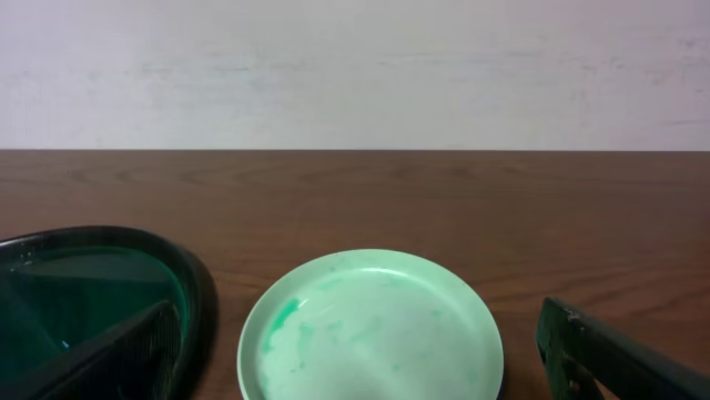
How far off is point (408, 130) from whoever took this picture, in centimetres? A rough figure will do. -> 59 cm
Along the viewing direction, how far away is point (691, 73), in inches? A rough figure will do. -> 20 in
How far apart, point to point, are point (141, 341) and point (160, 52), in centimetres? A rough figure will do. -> 61 cm
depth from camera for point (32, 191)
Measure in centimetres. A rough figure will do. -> 54 cm
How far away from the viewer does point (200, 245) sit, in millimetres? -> 408 mm
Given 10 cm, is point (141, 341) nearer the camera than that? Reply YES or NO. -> YES
